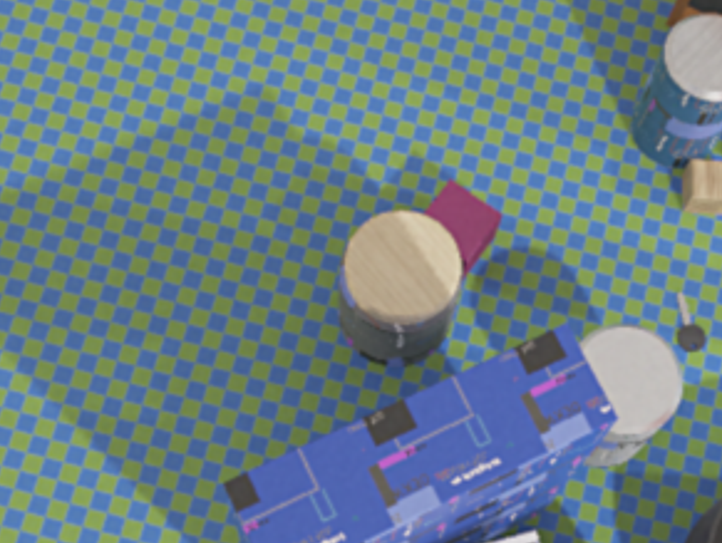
The offset in depth of the spot at (688,117) relative to the spot at (259,536) is twenty-nine centimetres.
The depth of the spot at (502,497) is eighty-one centimetres.
The picture puts the spot at (408,154) at a depth of one hundred nine centimetres.
In camera coordinates, the spot at (358,321) has a depth of ninety-six centimetres.
From the viewpoint of this photo, the spot at (385,273) is ninety-four centimetres away.
The direct distance between the spot at (408,154) and the spot at (502,497) works out to thirty-five centimetres.
The distance between the lens and the spot at (688,209) is one hundred seven centimetres.
Measured point to point, the spot at (259,536) and the spot at (358,321) are twenty-seven centimetres apart.
